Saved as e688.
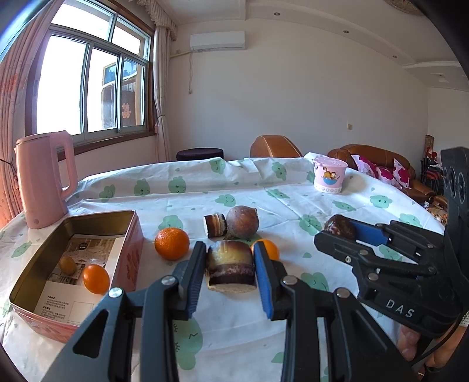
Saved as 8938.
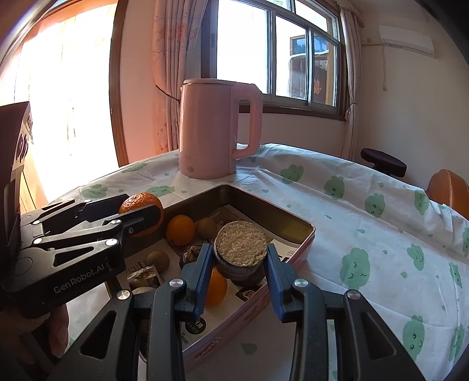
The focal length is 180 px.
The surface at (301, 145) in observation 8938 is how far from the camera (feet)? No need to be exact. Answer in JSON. {"answer_ft": 5}
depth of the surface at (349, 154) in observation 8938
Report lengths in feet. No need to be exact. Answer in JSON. {"answer_ft": 6}
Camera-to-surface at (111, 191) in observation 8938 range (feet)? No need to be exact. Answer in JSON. {"answer_ft": 1}
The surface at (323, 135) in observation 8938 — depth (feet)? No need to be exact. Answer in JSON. {"answer_ft": 6}
